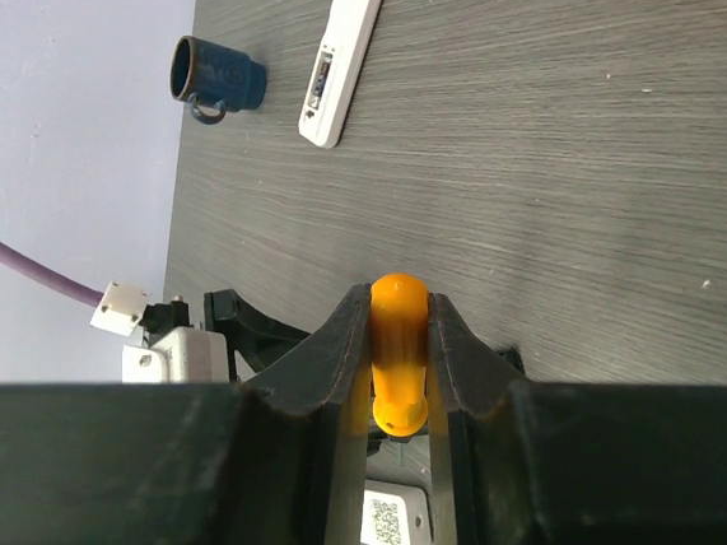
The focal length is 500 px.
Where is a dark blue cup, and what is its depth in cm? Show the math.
Position in the image: (217, 77)
Opposite edges: (171, 71), (261, 100)
Apparent size = sqrt((261 - 171)^2 + (100 - 71)^2) = 95 px
True size: about 9.3 cm
Depth = focal length * true size / apparent size = 500 * 9.3 / 95 = 48.9 cm
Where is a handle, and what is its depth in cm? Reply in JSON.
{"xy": [210, 119], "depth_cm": 49.1}
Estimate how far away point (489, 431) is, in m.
0.045
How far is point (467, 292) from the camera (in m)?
0.303
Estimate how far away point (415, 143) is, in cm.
34.4
